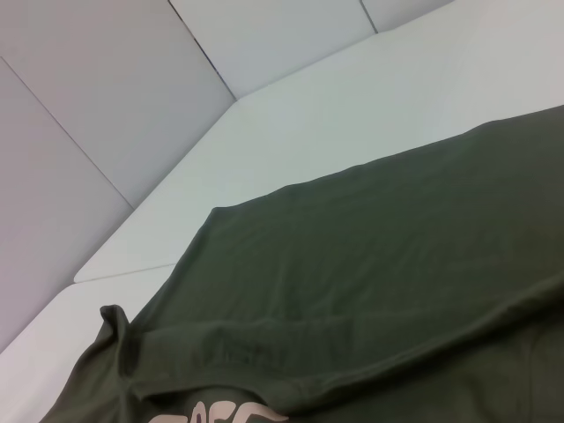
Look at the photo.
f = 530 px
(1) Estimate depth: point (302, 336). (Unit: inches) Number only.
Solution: 15.7
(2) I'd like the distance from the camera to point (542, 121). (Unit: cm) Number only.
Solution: 46.2
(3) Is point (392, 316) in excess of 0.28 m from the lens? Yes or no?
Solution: yes
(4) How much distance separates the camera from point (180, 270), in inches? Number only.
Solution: 25.6
